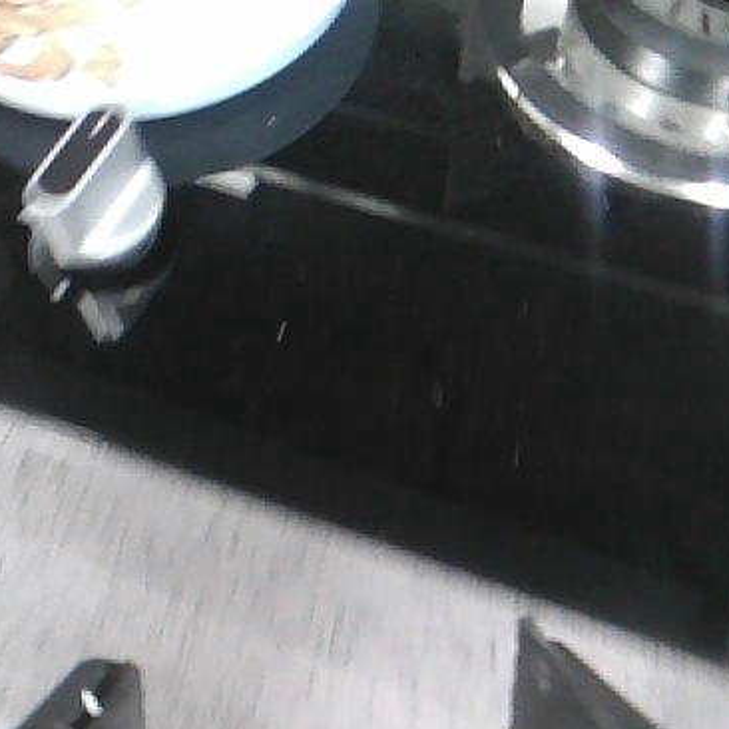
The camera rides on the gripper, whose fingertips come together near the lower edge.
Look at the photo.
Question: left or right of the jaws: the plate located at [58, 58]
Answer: left

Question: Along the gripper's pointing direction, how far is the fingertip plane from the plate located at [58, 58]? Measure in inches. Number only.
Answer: 11.5

